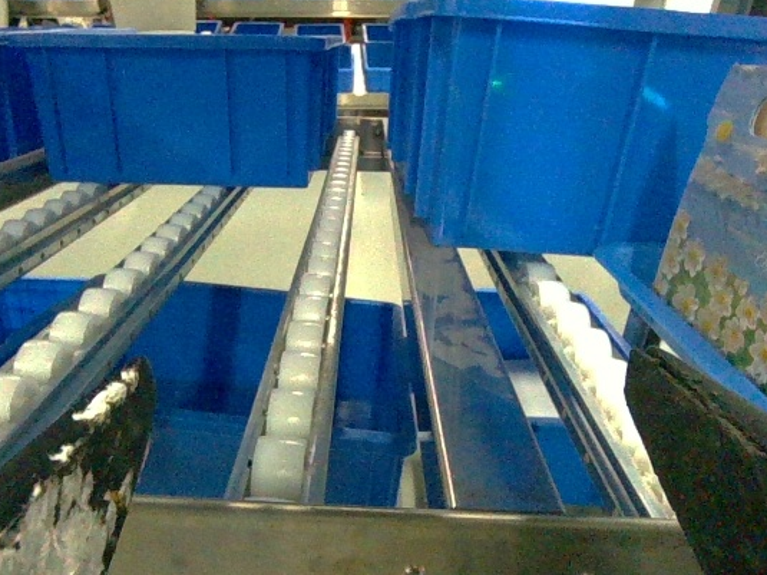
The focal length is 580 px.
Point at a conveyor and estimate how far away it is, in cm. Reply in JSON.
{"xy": [304, 362], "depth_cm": 32.1}
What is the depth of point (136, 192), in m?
0.774
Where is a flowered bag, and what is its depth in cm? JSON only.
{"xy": [734, 261], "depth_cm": 28.4}
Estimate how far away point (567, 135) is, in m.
0.387
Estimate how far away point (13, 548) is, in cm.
6.4
